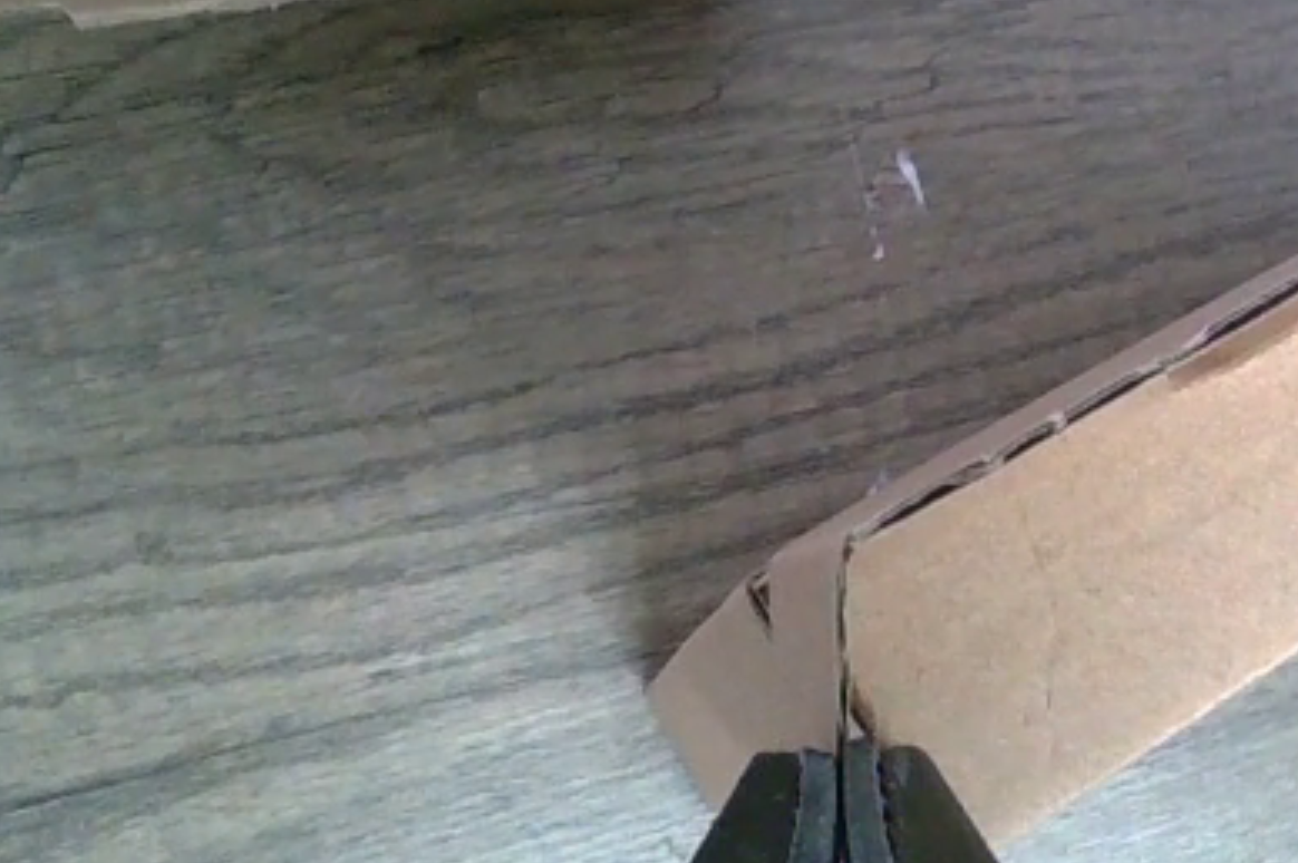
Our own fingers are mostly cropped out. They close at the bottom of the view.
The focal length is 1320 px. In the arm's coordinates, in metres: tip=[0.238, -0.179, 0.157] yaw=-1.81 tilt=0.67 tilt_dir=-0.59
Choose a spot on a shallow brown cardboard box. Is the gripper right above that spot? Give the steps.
Shallow brown cardboard box: at (1092, 570)
Where the gripper would land: (624, 688)
Offset right in the image ≈ 0.028 m
Offset up in the image ≈ 0.018 m
Image right, in the arm's axes = (cos(yaw), sin(yaw)) = (cos(-1.81), sin(-1.81)) = (-0.237, -0.972)
Image up, in the arm's axes = (-sin(yaw), cos(yaw)) = (0.972, -0.237)
Move = offset right × image right + offset up × image up = 0.028 × (-0.237, -0.972) + 0.018 × (0.972, -0.237) = (0.011, -0.031) m
Goal = tip + move = (0.238, -0.179) + (0.011, -0.031) = (0.249, -0.210) m
Length of the move = √(0.011² + (-0.031)²) = 0.033 m
Lined up (within 0.02 m)? 0.033 ≥ 0.02, so no
